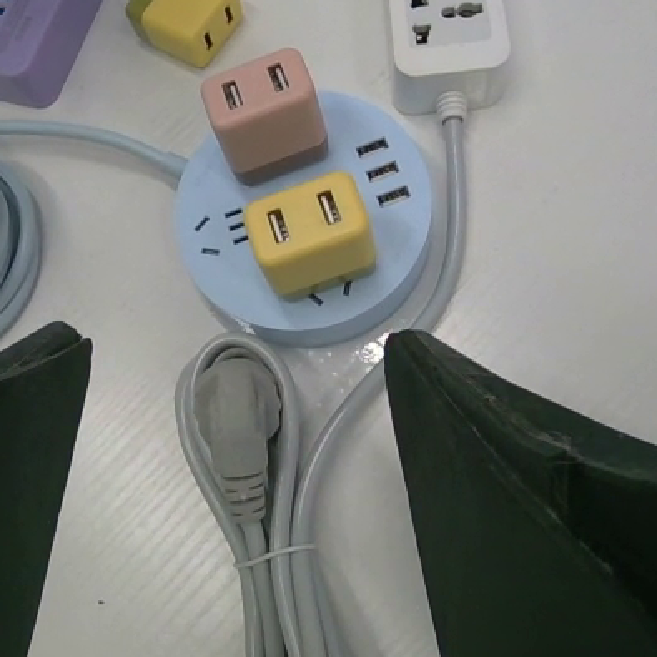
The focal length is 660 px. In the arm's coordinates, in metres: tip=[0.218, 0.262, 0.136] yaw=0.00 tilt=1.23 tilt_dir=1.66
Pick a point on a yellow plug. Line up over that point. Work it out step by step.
Yellow plug: at (310, 228)
Where the gripper would land: (300, 404)
Error right in the picture ≈ 0.012 m
Error up in the picture ≈ 0.051 m
Picture right, in the arm's axes = (cos(yaw), sin(yaw)) = (cos(0.00), sin(0.00)) = (1.000, 0.000)
Picture up, in the arm's axes = (-sin(yaw), cos(yaw)) = (0.000, 1.000)
Move = error right · picture right + error up · picture up = 0.012 · (1.000, 0.000) + 0.051 · (0.000, 1.000) = (0.012, 0.051) m
Goal = tip + move = (0.218, 0.262) + (0.012, 0.051) = (0.230, 0.313) m
Length of the move = √(0.012² + 0.051²) = 0.052 m
Lined up to begin with (within 0.02 m)? 0.052 ≥ 0.02, so no
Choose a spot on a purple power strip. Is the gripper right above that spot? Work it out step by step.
Purple power strip: at (25, 32)
Where the gripper would land: (300, 404)
Error right in the picture ≈ -0.135 m
Error up in the picture ≈ 0.188 m
Picture right, in the arm's axes = (cos(yaw), sin(yaw)) = (cos(0.00), sin(0.00)) = (1.000, 0.000)
Picture up, in the arm's axes = (-sin(yaw), cos(yaw)) = (0.000, 1.000)
Move = error right · picture right + error up · picture up = -0.135 · (1.000, 0.000) + 0.188 · (0.000, 1.000) = (-0.135, 0.188) m
Goal = tip + move = (0.218, 0.262) + (-0.135, 0.188) = (0.083, 0.450) m
Length of the move = √((-0.135)² + 0.188²) = 0.231 m
Lined up (within 0.02 m)? 0.231 ≥ 0.02, so no
